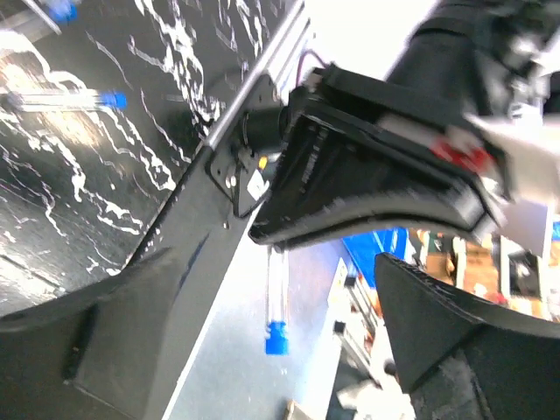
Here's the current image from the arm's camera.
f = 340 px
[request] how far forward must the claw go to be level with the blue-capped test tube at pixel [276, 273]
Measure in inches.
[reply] 0.6 in.
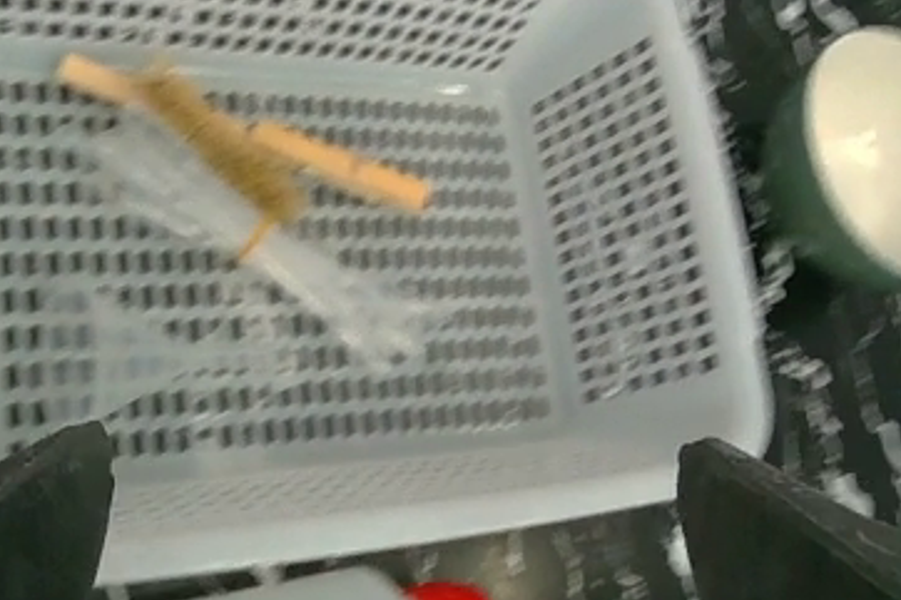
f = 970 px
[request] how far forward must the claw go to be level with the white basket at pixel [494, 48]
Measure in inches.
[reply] 13.9 in.
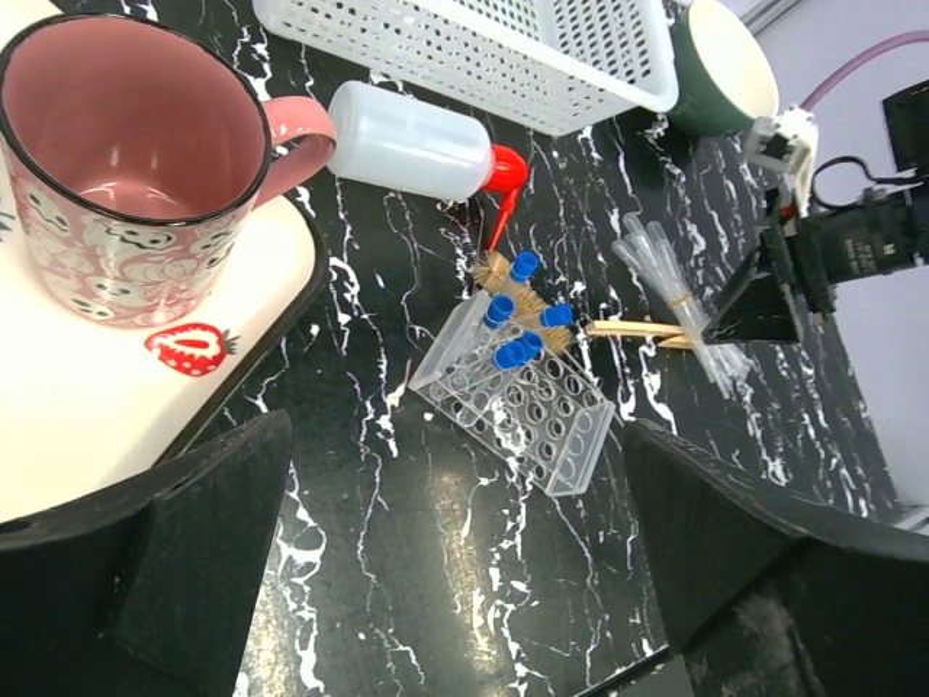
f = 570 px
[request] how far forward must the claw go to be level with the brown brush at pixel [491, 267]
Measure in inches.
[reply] 9.0 in.
